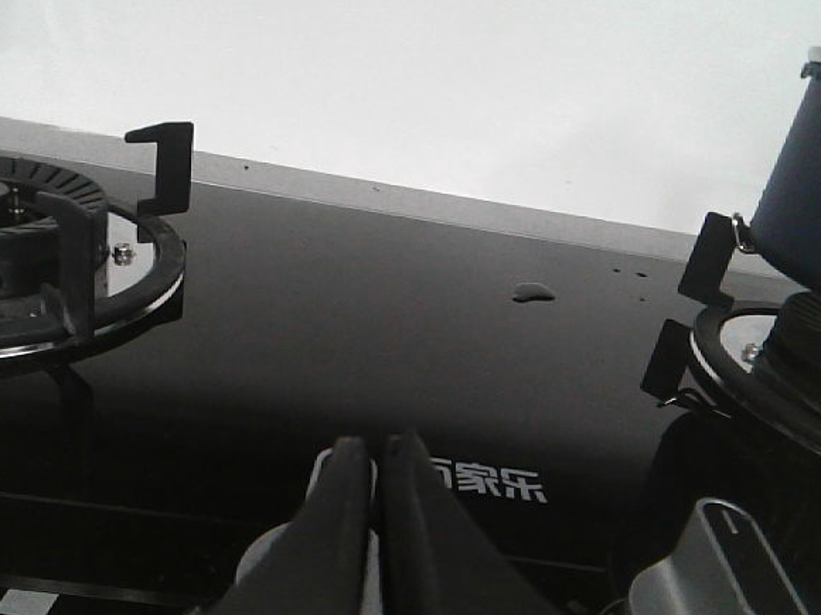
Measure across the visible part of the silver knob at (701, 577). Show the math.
Actual span ≈ 4.0 cm
Edges: (636, 577), (786, 577)
Apparent span = 786 - 636 = 150 px
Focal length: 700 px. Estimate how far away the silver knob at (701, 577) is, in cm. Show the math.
Depth = focal length · actual span / apparent span = 700 · 4.0 / 150 = 18.7 cm
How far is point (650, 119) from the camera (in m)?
0.553
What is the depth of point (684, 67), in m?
0.536
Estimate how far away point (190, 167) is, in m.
0.380
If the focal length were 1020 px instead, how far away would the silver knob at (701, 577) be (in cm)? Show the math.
Depth = focal length · actual span / apparent span = 1020 · 4.0 / 150 = 27.2 cm
